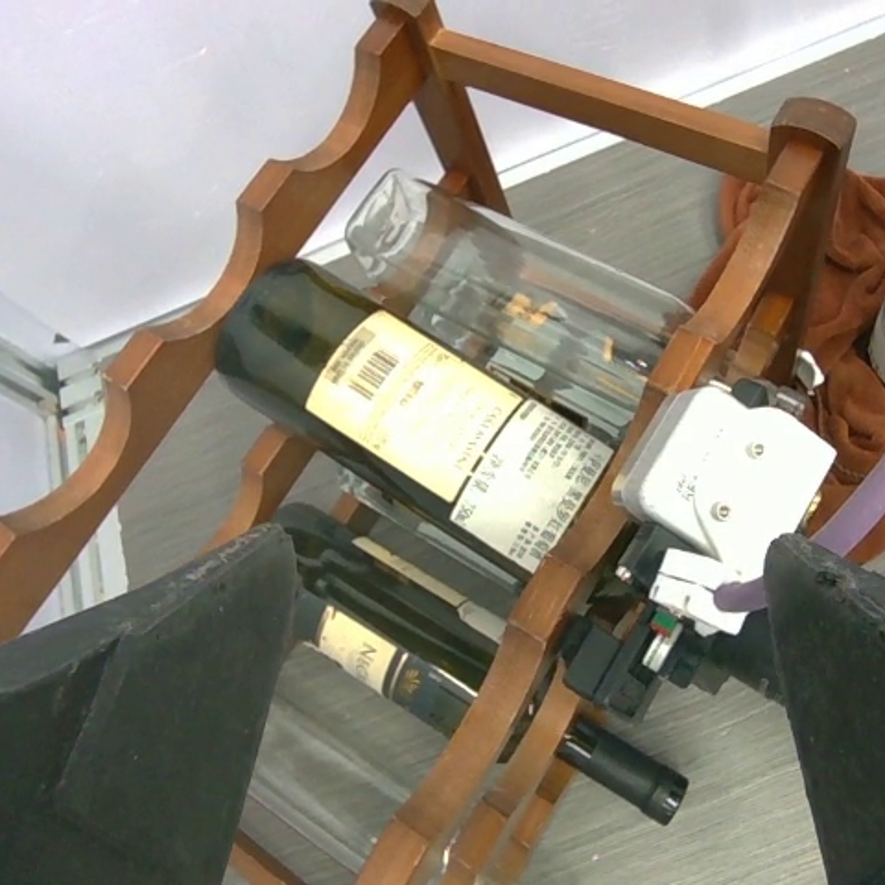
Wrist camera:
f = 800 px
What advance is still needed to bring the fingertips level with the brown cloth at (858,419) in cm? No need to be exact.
25

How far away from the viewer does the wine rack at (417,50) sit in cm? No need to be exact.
38

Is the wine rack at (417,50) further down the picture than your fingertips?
no

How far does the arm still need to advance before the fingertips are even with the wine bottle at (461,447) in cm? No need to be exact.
15

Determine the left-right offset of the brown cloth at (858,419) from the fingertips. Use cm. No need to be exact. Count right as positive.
20

